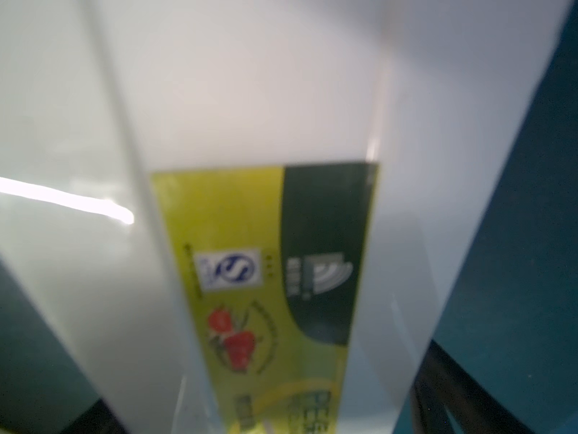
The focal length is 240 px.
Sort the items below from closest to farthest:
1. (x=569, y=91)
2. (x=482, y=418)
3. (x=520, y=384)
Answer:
(x=482, y=418), (x=569, y=91), (x=520, y=384)

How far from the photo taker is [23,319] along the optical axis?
0.088 m

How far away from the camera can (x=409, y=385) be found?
68 millimetres

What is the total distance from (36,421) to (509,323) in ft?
0.765

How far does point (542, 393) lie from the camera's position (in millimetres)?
168

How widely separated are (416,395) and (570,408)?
21.8 cm

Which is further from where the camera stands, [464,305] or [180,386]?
[464,305]

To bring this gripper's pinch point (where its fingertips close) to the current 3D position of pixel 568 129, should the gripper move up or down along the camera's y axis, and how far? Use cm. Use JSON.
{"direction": "up", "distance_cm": 7.4}

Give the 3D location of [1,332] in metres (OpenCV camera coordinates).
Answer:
(-0.106, 0.039, 0.090)

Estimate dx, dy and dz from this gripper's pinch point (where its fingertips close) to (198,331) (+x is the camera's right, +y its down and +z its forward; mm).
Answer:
(-19, -25, -46)

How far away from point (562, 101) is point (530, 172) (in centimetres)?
2.2

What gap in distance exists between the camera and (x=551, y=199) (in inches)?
3.67

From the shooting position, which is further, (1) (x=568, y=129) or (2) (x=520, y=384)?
(2) (x=520, y=384)

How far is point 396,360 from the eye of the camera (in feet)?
0.204

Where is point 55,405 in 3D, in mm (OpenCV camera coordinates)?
(-105, 79, 112)

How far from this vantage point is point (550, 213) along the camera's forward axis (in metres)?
0.096

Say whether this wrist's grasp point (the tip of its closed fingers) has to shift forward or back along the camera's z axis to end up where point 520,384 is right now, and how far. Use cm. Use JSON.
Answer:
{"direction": "forward", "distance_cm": 6.2}

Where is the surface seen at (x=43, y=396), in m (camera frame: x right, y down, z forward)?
(-0.107, 0.073, 0.108)

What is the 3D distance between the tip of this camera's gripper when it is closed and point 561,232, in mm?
121

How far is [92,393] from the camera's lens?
11.1cm

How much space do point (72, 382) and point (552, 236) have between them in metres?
0.211

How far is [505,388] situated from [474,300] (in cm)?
9.4

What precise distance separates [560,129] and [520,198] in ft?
0.077

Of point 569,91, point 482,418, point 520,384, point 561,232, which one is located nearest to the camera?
point 482,418

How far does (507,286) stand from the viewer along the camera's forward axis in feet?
0.373

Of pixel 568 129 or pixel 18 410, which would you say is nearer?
pixel 568 129

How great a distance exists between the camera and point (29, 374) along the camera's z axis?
3.99 inches
